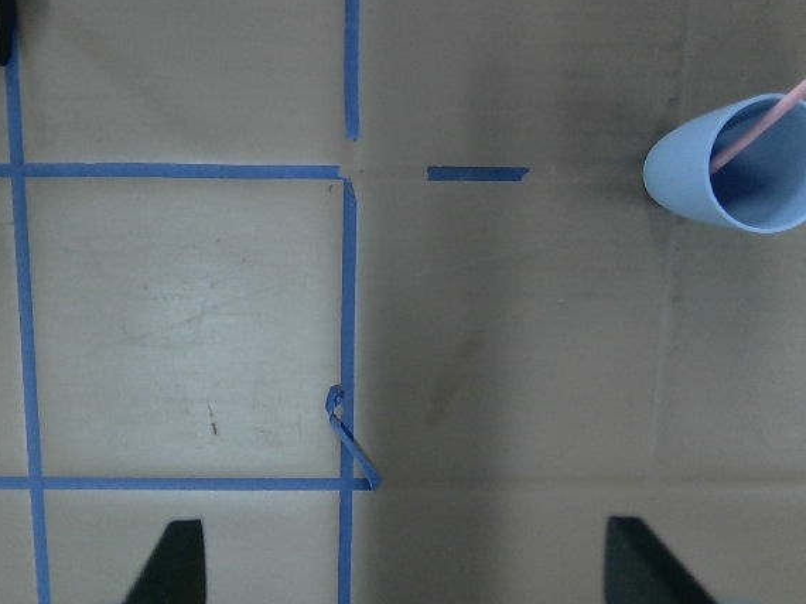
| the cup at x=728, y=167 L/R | Right |
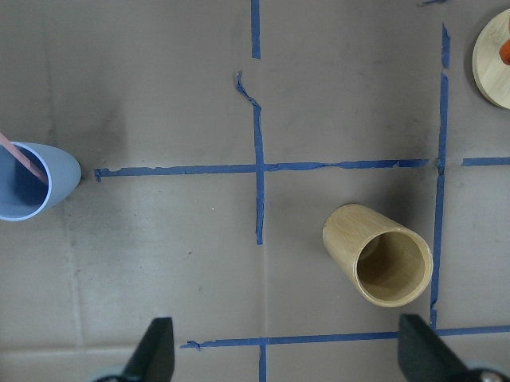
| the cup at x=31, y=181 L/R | Left |
